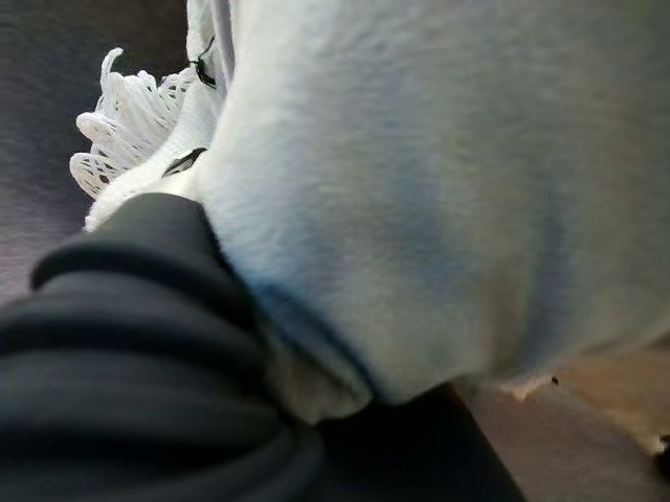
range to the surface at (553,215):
6.2 cm
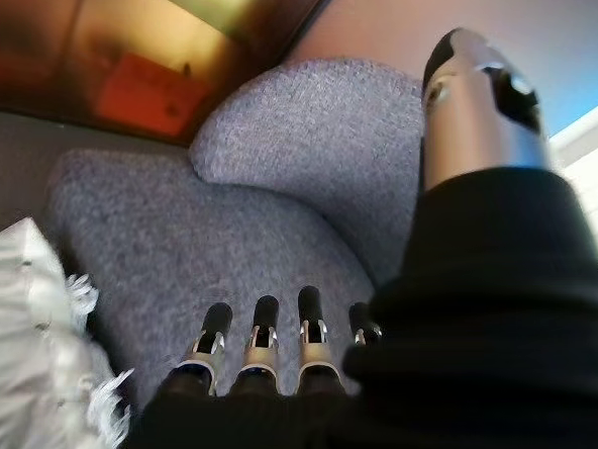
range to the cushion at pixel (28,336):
28.4 cm
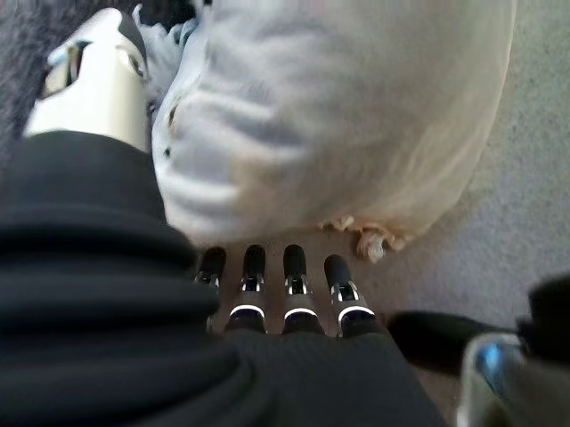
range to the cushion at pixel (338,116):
12.6 cm
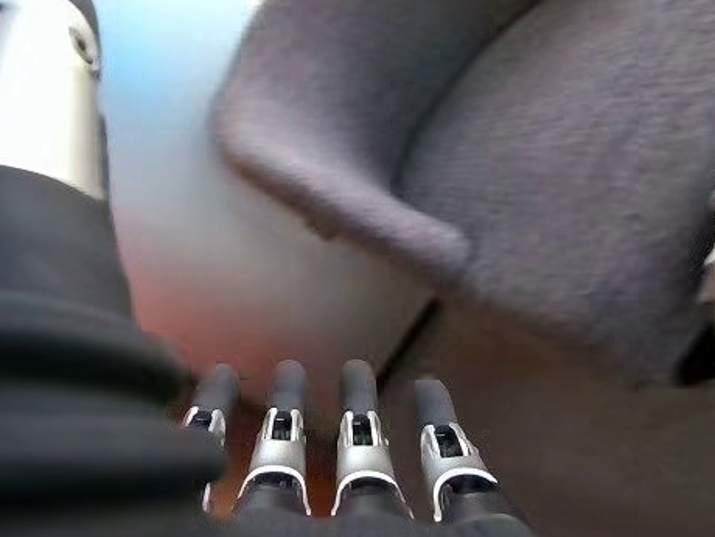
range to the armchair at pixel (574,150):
58.2 cm
